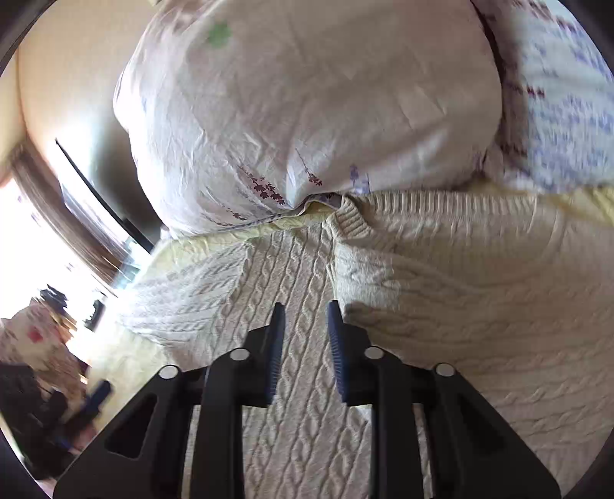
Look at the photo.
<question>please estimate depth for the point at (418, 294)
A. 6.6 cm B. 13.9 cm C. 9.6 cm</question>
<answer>B</answer>
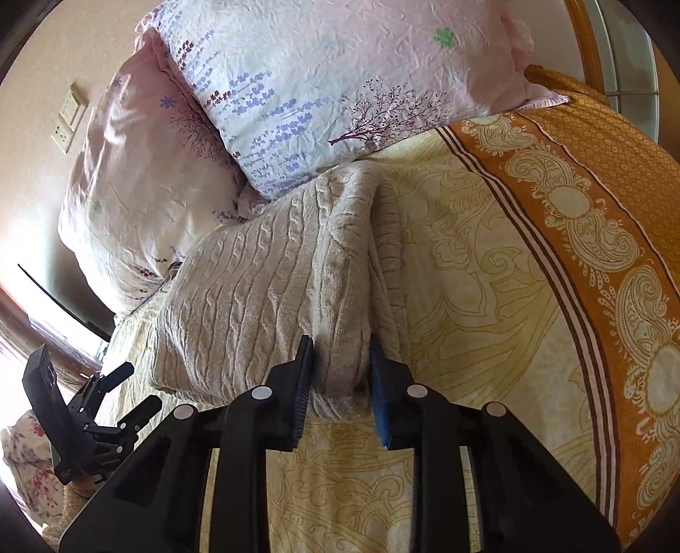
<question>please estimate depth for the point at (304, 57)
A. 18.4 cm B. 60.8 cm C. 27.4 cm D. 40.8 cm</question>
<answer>A</answer>
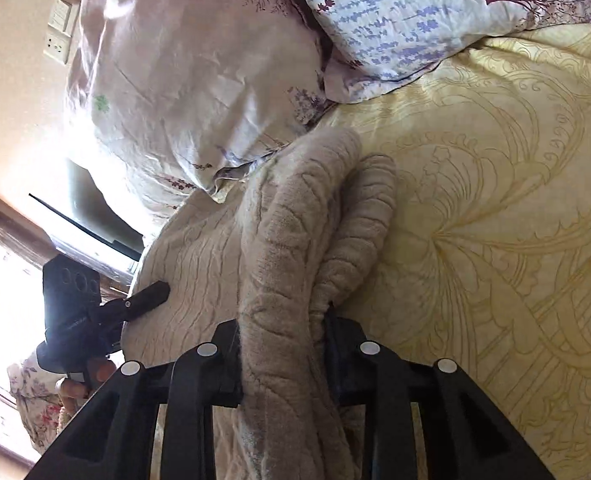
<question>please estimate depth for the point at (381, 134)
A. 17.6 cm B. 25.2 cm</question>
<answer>A</answer>
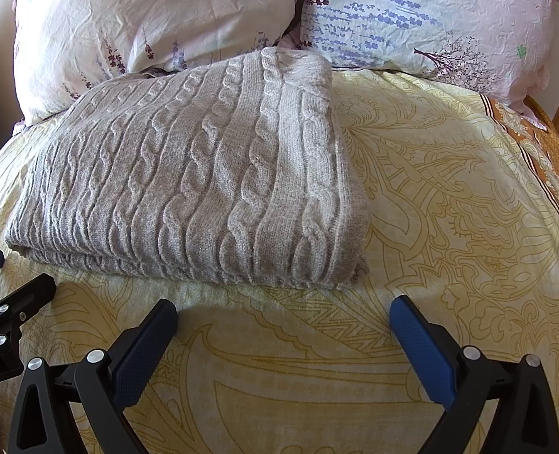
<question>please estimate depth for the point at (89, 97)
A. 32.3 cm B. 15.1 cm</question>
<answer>B</answer>
